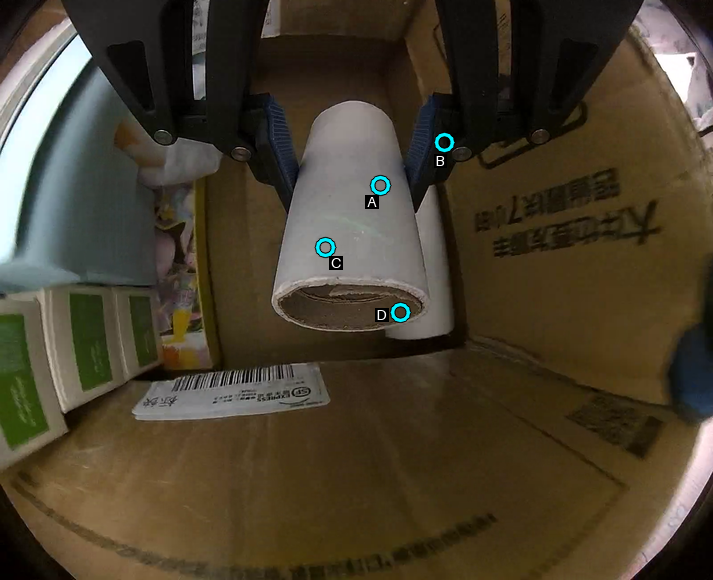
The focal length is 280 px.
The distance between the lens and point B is 71 mm.
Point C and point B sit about 46 mm from each other.
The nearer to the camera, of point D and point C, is point C.
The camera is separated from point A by 80 mm.
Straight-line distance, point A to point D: 45 mm.
